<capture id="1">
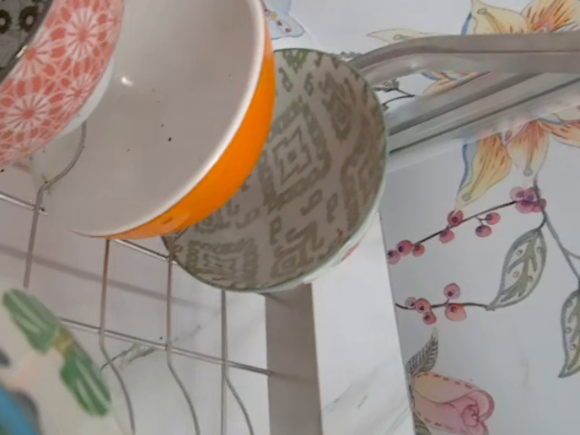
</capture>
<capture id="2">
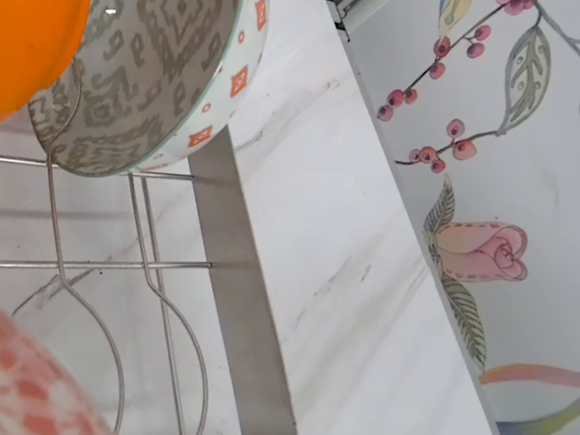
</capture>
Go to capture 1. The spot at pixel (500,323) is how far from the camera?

Roughly 22.5 inches

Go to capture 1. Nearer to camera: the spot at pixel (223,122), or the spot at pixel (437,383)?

The spot at pixel (223,122)

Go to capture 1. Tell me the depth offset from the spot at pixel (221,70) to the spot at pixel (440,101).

Roughly 16.4 inches

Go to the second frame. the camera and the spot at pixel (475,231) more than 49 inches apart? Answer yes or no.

No

